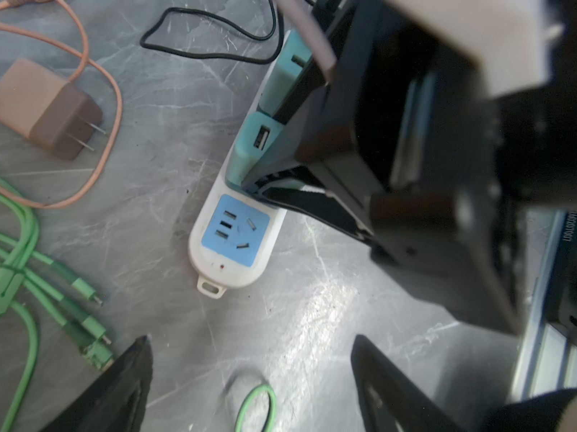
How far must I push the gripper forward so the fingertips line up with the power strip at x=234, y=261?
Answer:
5.5 cm
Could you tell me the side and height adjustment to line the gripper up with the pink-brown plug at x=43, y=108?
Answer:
left by 12.5 cm and up by 7.4 cm
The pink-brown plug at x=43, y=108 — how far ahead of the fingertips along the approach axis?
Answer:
9.2 cm
